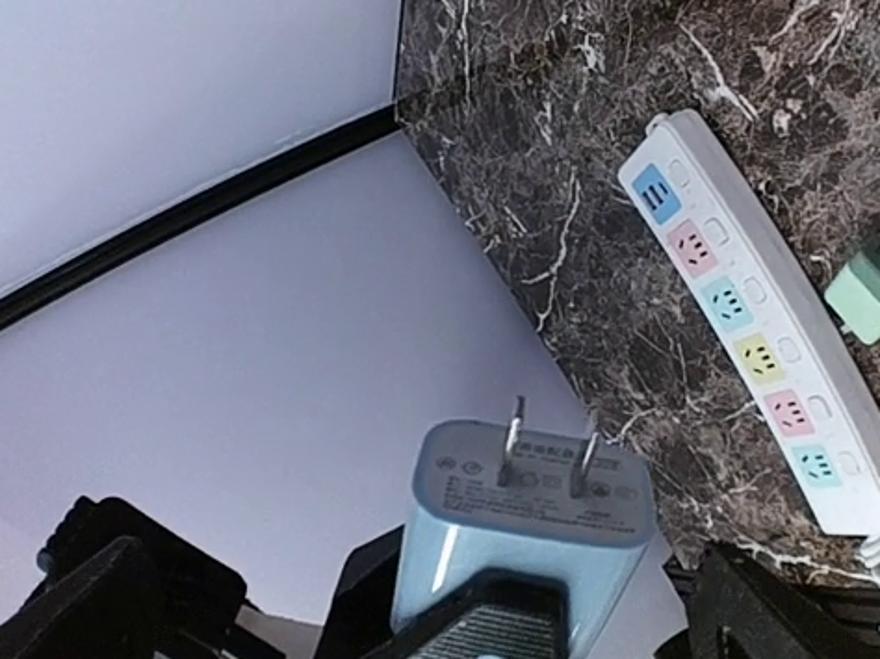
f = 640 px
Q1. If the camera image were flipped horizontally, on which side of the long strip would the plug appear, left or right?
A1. right

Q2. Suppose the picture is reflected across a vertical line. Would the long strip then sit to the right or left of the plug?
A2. left

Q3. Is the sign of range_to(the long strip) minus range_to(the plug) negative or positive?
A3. positive

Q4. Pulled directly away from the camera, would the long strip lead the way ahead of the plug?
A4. yes

